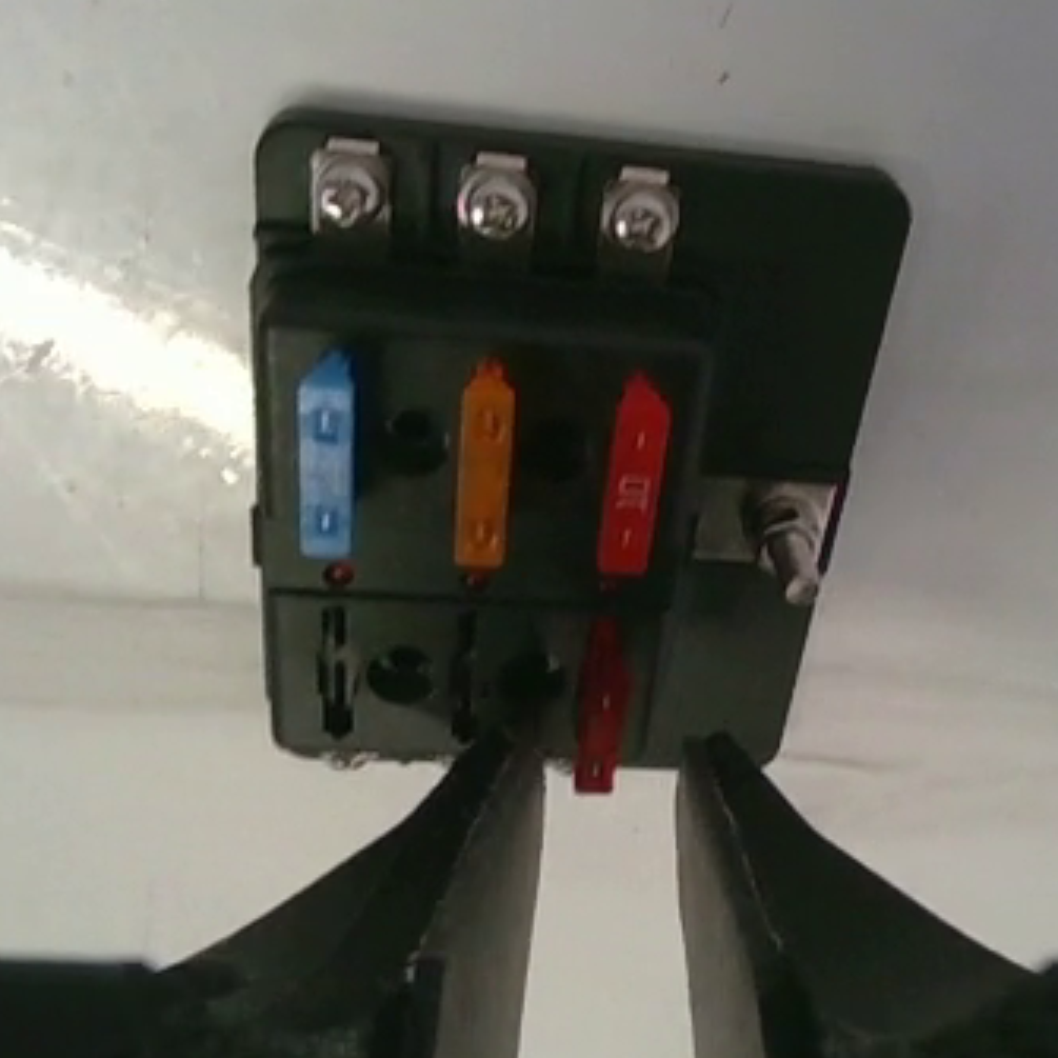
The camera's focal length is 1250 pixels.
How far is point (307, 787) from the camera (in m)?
0.18
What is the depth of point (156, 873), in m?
0.19
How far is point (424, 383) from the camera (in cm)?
12.9
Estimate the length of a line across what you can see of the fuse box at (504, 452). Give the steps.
Real size ≈ 6.9 cm
Opposite edges: (259, 423), (842, 494)
Size in pixels = sqrt((842 - 259)^2 + (494 - 423)^2) = 587 px
